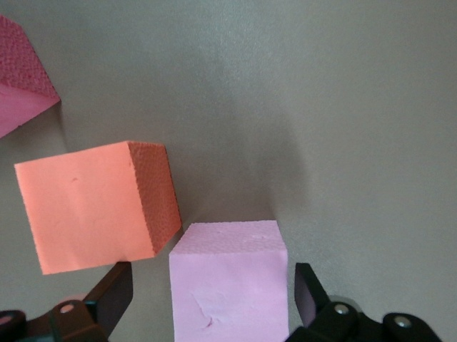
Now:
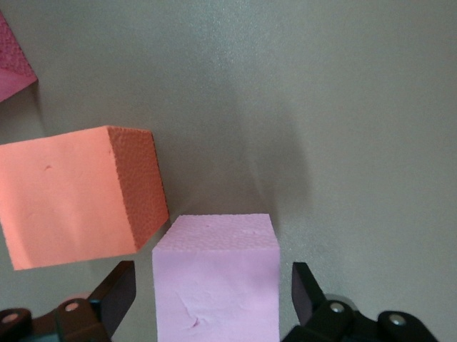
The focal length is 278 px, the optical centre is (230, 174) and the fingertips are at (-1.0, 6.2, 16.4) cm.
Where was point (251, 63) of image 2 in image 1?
[256, 80]
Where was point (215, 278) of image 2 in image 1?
[227, 279]
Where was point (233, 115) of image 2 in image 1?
[240, 128]
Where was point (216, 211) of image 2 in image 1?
[225, 218]
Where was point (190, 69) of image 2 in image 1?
[199, 87]
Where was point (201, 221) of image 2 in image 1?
[212, 228]
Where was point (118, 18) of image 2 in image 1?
[133, 42]
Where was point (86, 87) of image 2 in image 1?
[105, 106]
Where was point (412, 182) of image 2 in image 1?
[413, 187]
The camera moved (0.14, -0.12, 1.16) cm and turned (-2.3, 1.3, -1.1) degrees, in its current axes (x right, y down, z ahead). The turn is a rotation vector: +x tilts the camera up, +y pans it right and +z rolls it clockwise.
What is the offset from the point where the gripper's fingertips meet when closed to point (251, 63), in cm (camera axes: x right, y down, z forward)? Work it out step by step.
In image 1: (256, 80)
Lens distortion: small
With the camera's turn undone = (256, 80) rotated by (2.3, -1.3, 1.1) degrees = (252, 68)
Parallax in y = 68 − 63 = 5 px, too small to triangulate
Estimated depth ≈ 17.2 cm
Right of the camera = (x − centre x) × depth / focal length = (251 − 230) × 17.2 / 278 = 1.3 cm
Down from the camera = (y − centre y) × depth / focal length = (63 − 174) × 17.2 / 278 = -6.9 cm
From the fingertips = (right, down, depth) − fingertips = (1.3, -6.9, 17.2) − (-1.0, 6.2, 16.4) = (2.3, -13.1, 0.8) cm
Is that point where the fingertips would close? no
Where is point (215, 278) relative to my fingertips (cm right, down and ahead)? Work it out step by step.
In image 1: (227, 279)
Lens distortion: small, but the parallax is too slight for a reliable depth
Estimated depth ≈ 12.8 cm
Right of the camera = (x − centre x) × depth / focal length = (215 − 230) × 12.8 / 278 = -0.7 cm
Down from the camera = (y − centre y) × depth / focal length = (278 − 174) × 12.8 / 278 = 4.8 cm
From the fingertips = (right, down, depth) − fingertips = (-0.7, 4.8, 12.8) − (-1.0, 6.2, 16.4) = (0.3, -1.4, -3.6) cm
Is that point where the fingertips would close? maybe
